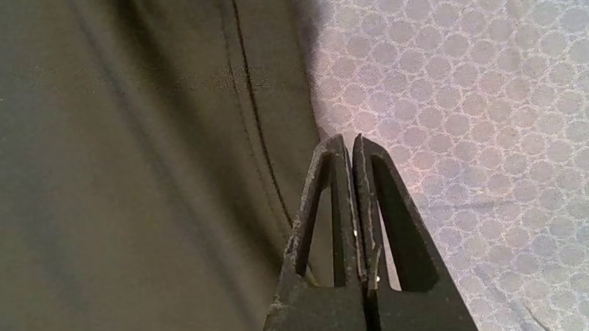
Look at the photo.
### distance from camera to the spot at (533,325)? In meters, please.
I'd say 0.152 m.

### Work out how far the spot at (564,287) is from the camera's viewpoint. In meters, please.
The camera is 0.149 m from the spot at (564,287).

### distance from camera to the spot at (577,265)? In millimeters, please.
Roughly 146 mm from the viewpoint.

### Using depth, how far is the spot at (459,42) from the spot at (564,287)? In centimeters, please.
They're about 9.0 cm apart.

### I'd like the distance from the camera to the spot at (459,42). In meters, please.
The camera is 0.141 m from the spot at (459,42).

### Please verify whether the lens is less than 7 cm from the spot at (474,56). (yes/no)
no

